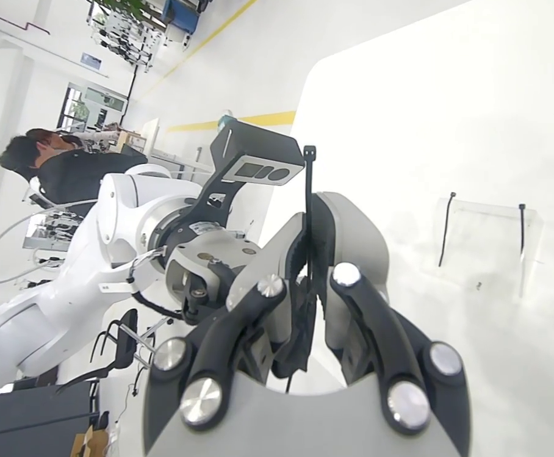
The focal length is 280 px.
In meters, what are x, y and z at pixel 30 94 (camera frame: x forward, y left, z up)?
(5.590, 4.621, 2.592)

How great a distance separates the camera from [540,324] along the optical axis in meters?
0.243

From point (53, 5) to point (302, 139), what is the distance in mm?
7103

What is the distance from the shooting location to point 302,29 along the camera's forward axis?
196.3cm

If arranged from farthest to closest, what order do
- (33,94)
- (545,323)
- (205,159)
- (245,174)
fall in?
1. (33,94)
2. (205,159)
3. (545,323)
4. (245,174)

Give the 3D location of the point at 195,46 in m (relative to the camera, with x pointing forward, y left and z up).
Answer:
(4.369, 1.290, 2.971)

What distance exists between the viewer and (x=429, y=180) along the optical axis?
1.160 feet

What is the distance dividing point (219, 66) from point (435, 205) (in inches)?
147.05

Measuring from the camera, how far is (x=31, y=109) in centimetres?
567.0

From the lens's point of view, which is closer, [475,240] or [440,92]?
[475,240]

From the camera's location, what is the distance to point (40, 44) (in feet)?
17.522

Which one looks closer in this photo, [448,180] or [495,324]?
[495,324]

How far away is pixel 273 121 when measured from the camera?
2.093 m

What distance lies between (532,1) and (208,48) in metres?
4.436

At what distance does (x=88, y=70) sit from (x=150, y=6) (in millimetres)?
2279

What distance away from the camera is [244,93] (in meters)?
2.619

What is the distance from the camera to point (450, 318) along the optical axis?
308mm

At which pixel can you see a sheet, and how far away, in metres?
(490,267), 0.282 metres
